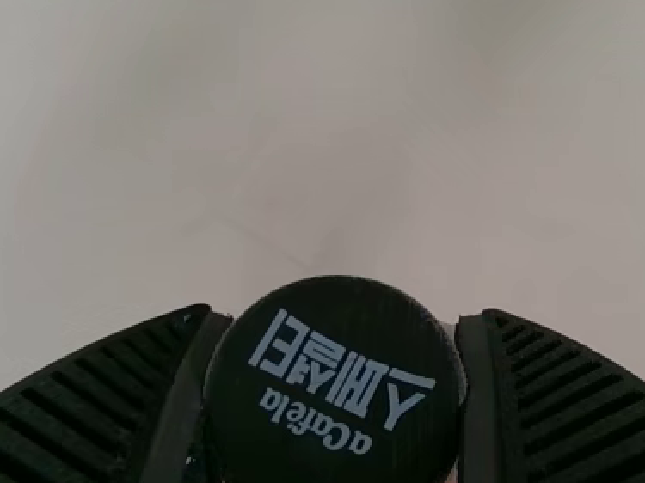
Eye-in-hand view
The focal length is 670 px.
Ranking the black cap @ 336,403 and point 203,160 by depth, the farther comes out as point 203,160.
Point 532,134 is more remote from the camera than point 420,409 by 9 in.
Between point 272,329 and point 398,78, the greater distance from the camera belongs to point 398,78.
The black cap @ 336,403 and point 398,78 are 11 in apart.
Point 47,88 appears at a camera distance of 13 in.
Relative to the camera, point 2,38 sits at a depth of 14 in.
